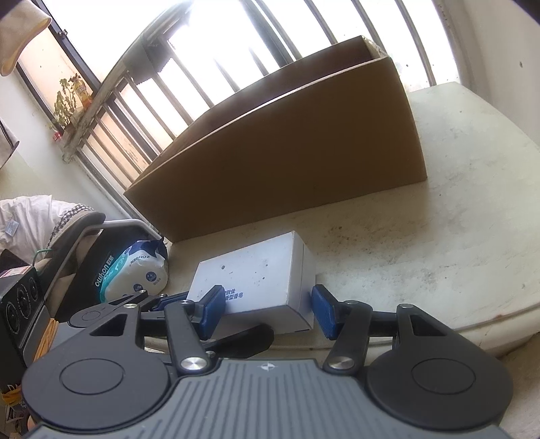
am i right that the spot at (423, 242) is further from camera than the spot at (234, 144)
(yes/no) No.
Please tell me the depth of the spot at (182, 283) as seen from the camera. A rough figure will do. I'd say 29 cm.
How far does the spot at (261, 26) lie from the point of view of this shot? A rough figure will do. That's 58 cm.
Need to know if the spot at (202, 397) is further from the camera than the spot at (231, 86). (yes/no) No.
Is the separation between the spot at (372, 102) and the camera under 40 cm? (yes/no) Yes.
